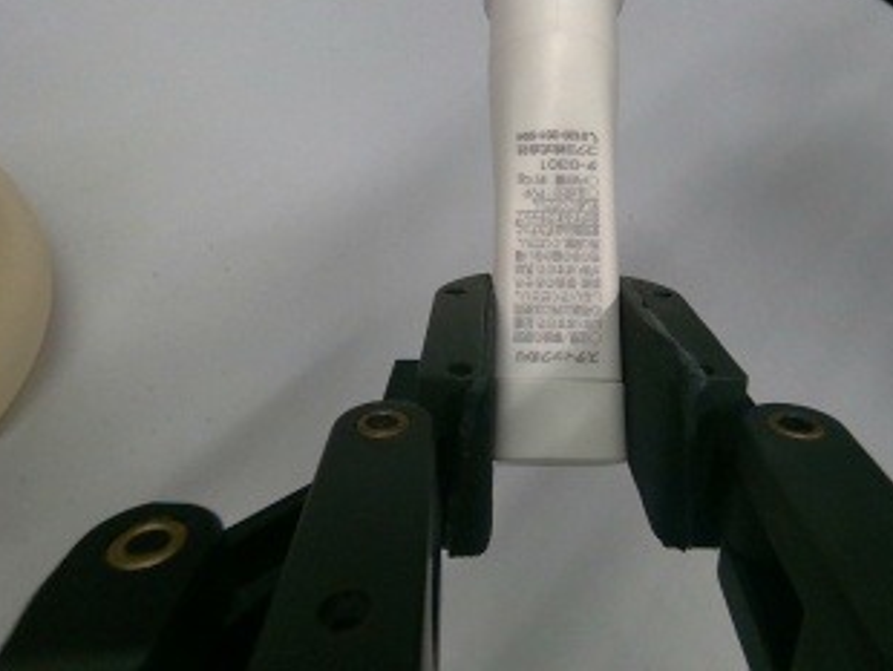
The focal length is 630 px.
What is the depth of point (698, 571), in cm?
15.7
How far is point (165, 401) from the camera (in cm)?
14.6
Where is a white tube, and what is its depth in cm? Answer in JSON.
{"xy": [557, 254], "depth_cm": 9.2}
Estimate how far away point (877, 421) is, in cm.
18.9
